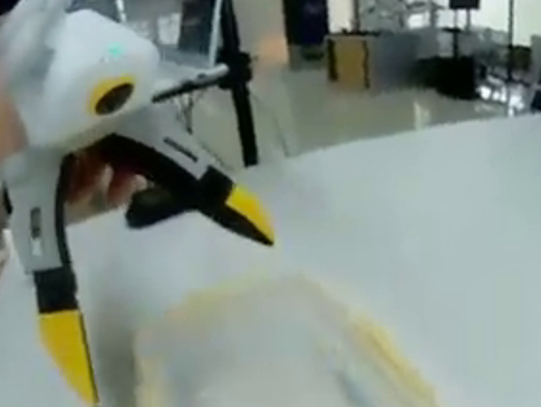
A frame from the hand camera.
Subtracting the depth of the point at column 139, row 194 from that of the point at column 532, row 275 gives -19.9 centimeters.
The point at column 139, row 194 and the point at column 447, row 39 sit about 443.2 centimeters from each other.
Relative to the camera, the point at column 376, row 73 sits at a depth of 422.4 centimeters.
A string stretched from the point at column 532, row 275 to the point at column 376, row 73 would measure 429.8 centimeters.
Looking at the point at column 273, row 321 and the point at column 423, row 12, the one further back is the point at column 423, row 12.
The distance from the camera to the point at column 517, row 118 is 79.3 centimeters.
